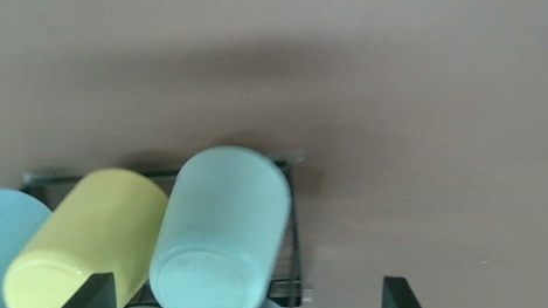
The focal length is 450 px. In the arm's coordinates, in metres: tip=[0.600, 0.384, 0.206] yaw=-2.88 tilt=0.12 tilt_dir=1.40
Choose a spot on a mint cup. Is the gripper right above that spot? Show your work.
Mint cup: at (220, 234)
Going straight down, the gripper lands at: (270, 191)
Gap right in the picture ≈ -0.021 m
Gap up in the picture ≈ -0.006 m
Picture right, in the arm's axes = (cos(yaw), sin(yaw)) = (cos(-2.88), sin(-2.88)) = (-0.966, -0.259)
Picture up, in the arm's axes = (-sin(yaw), cos(yaw)) = (0.259, -0.966)
Move = gap right × picture right + gap up × picture up = -0.021 × (-0.966, -0.259) + (-0.006) × (0.259, -0.966) = (0.019, 0.011) m
Target = tip + move = (0.600, 0.384) + (0.019, 0.011) = (0.619, 0.395) m
Distance to move = √(0.019² + 0.011²) = 0.022 m
Lined up (within 0.02 m)? 0.022 ≥ 0.02, so no
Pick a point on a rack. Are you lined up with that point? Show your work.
Rack: at (292, 289)
Going straight down, the gripper lands at: (270, 191)
Gap right in the picture ≈ 0.009 m
Gap up in the picture ≈ -0.134 m
Picture right, in the arm's axes = (cos(yaw), sin(yaw)) = (cos(-2.88), sin(-2.88)) = (-0.966, -0.259)
Picture up, in the arm's axes = (-sin(yaw), cos(yaw)) = (0.259, -0.966)
Move = gap right × picture right + gap up × picture up = 0.009 × (-0.966, -0.259) + (-0.134) × (0.259, -0.966) = (-0.043, 0.127) m
Target = tip + move = (0.600, 0.384) + (-0.043, 0.127) = (0.557, 0.511) m
Distance to move = √((-0.043)² + 0.127²) = 0.134 m
Lined up (within 0.02 m)? 0.134 ≥ 0.02, so no
